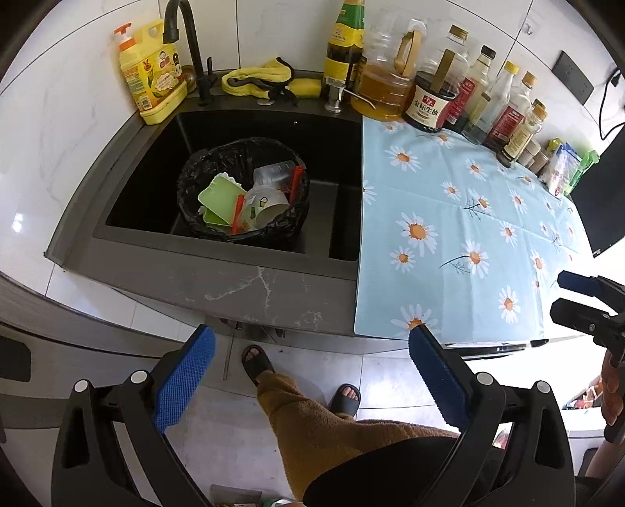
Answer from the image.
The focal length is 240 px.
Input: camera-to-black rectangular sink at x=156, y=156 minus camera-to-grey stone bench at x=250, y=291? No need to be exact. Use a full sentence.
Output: Seen from the camera, the black rectangular sink at x=156, y=156 lies further off than the grey stone bench at x=250, y=291 by about 0.11 m.
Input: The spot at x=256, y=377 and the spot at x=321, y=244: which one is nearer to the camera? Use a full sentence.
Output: Of the spot at x=256, y=377 and the spot at x=321, y=244, the camera is closer to the spot at x=321, y=244.
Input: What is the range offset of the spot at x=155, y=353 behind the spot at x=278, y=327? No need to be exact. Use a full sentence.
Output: The front-to-back separation from the spot at x=278, y=327 back to the spot at x=155, y=353 is 0.36 m.
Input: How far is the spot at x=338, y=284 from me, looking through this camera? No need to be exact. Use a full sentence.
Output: The distance between the lens and the spot at x=338, y=284 is 0.27 m.
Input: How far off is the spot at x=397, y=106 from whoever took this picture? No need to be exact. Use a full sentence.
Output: Measured from the camera, the spot at x=397, y=106 is 0.38 m away.
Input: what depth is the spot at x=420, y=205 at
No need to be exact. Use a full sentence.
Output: From where the picture was taken, the spot at x=420, y=205 is about 0.33 m away.
